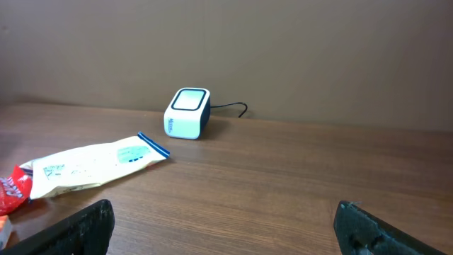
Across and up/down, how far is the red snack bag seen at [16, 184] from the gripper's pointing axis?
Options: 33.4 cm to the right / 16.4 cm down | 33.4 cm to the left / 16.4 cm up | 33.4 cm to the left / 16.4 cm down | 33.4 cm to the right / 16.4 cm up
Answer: 33.4 cm to the left / 16.4 cm down
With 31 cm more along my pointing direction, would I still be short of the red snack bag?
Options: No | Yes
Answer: No
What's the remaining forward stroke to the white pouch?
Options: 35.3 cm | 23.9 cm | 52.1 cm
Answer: 23.9 cm
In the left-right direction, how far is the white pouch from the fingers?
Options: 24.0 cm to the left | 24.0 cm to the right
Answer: 24.0 cm to the left
